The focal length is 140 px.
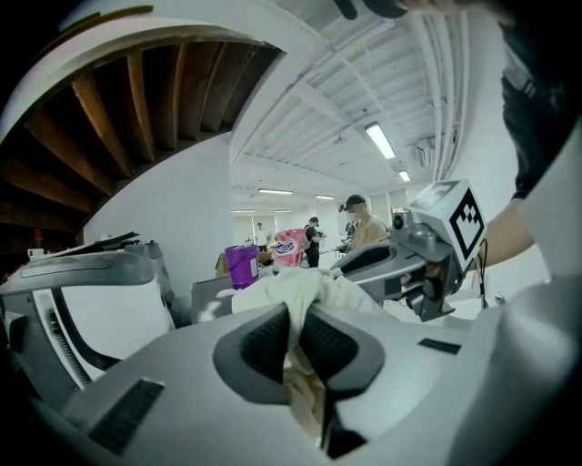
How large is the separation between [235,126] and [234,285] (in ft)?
5.913

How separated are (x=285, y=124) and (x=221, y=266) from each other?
6.534 ft

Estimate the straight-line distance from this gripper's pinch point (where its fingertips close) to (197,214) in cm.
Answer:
164.4

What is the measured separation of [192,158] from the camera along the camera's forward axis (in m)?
1.250

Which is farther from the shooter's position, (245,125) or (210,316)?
(245,125)

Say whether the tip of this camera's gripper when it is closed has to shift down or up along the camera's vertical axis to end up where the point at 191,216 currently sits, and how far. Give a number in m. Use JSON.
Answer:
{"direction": "up", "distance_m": 0.257}

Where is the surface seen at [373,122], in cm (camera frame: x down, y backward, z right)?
(-136.4, -123.6, 99.5)

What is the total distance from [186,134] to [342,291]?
74.36 inches

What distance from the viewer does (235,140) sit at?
1.551 metres

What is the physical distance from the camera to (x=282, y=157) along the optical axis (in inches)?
103.02

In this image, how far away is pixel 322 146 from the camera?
7.457ft

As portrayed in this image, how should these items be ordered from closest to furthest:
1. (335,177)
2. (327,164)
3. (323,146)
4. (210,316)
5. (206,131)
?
(210,316) → (206,131) → (323,146) → (327,164) → (335,177)

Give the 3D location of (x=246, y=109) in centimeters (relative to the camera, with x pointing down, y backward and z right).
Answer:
(-128.6, -108.1, -45.4)

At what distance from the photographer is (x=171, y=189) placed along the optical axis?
44.69 inches

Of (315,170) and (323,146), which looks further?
(315,170)

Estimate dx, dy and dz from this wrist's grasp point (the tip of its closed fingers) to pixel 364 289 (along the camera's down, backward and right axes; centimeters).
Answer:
(-0.1, -0.6, 6.1)

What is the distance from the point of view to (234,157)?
1.983 m

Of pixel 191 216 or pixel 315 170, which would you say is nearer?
pixel 191 216

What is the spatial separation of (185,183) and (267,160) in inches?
71.18

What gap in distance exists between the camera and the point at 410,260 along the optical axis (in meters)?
0.108

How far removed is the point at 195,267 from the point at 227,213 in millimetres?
739

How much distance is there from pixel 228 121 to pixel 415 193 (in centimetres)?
554.0

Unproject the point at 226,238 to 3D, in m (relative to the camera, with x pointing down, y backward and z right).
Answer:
(0.051, -1.590, -0.787)

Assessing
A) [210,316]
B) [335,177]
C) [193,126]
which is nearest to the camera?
[210,316]

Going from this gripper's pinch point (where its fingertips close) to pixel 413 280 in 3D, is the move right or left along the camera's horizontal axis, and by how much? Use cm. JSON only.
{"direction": "right", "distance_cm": 11.4}

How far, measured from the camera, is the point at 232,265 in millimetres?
587

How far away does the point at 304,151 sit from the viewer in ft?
8.006
